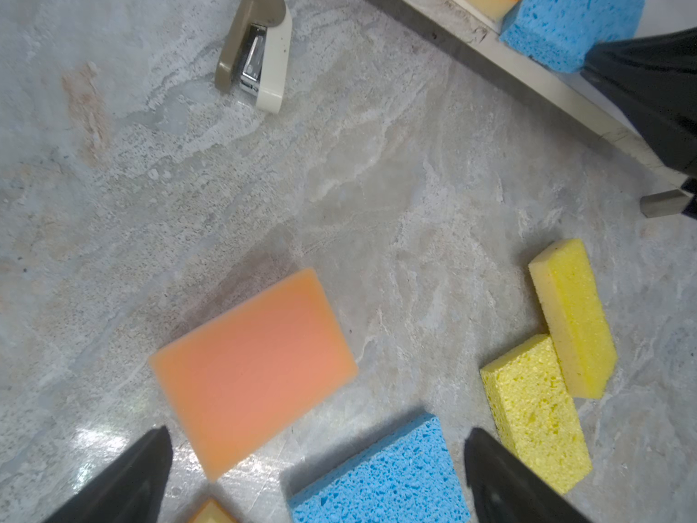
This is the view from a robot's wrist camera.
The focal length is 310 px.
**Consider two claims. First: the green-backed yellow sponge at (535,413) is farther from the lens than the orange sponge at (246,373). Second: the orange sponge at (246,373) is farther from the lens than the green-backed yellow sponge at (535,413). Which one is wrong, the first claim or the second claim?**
the second claim

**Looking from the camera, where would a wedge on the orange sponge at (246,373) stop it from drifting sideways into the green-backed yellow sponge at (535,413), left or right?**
right

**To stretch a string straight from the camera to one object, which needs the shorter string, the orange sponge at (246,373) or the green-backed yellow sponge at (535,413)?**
the orange sponge

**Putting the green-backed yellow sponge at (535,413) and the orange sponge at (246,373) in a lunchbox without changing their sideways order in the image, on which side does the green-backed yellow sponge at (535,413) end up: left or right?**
right

